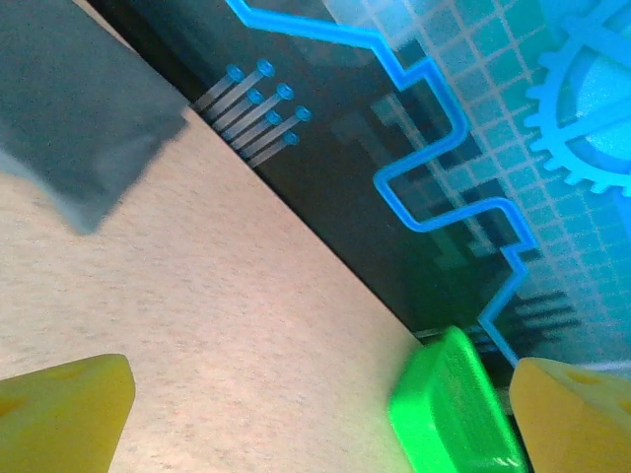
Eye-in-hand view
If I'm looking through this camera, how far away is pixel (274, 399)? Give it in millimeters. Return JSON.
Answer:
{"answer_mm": 478}
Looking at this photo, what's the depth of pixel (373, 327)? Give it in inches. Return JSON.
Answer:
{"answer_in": 27.5}
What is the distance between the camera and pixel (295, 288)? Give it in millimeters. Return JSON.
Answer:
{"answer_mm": 574}
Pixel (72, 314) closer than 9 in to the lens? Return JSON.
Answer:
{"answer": false}
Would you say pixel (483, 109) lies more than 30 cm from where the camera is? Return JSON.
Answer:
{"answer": true}
